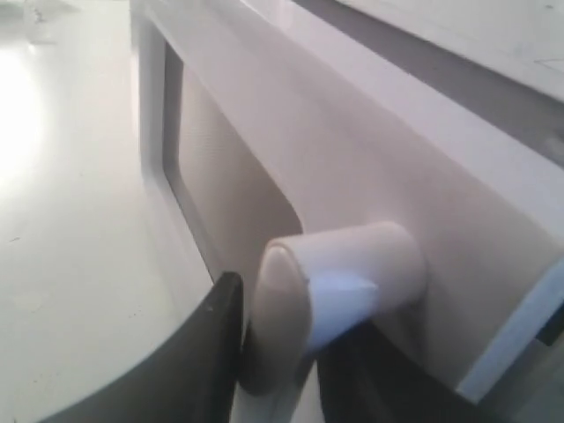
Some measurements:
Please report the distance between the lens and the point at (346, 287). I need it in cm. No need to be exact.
9 cm
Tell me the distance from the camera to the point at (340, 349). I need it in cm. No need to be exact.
9 cm
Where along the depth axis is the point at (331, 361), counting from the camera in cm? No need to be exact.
9 cm
